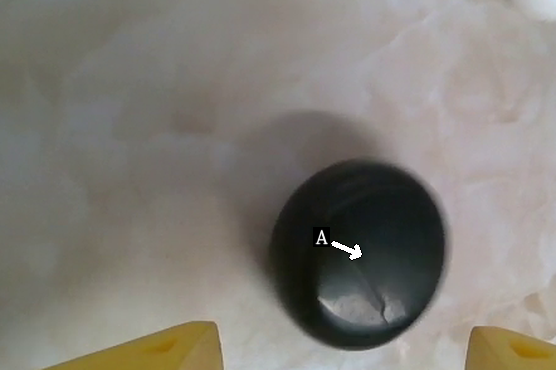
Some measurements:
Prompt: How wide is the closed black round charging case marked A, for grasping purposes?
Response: ~4.7 cm

